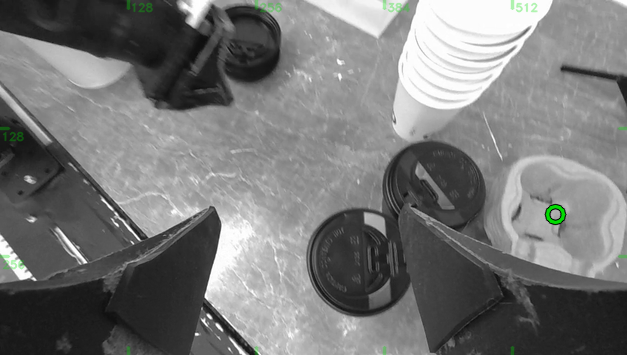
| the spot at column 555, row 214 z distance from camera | 34 cm. |
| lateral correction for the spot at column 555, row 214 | Right. |
